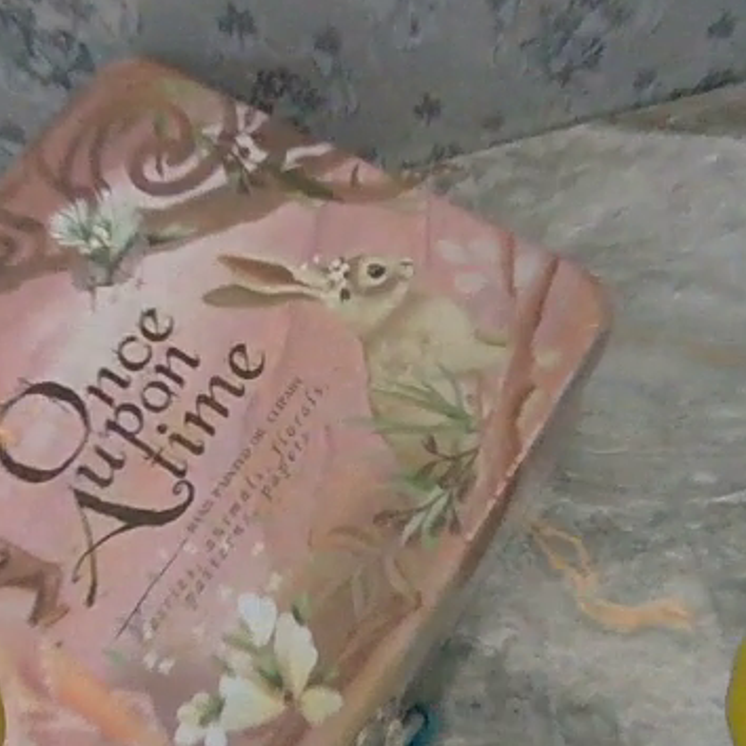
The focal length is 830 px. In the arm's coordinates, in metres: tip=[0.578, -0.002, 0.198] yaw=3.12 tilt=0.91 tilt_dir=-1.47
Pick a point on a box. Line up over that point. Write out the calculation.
Box: at (182, 435)
Going straight down, the gripper lands at: (462, 734)
Gap right in the picture ~ -0.059 m
Gap up in the picture ~ 0.068 m
Picture right, in the arm's axes = (cos(yaw), sin(yaw)) = (cos(3.12), sin(3.12)) = (-1.000, 0.022)
Picture up, in the arm's axes = (-sin(yaw), cos(yaw)) = (-0.022, -1.000)
Move = gap right * picture right + gap up * picture up = -0.059 * (-1.000, 0.022) + 0.068 * (-0.022, -1.000) = (0.058, -0.069) m
Target = tip + move = (0.578, -0.002) + (0.058, -0.069) = (0.636, -0.071) m
Length of the move = sqrt(0.058**2 + (-0.069)**2) = 0.090 m
Already lined up (within 0.02 m)? 0.090 >= 0.02, so no
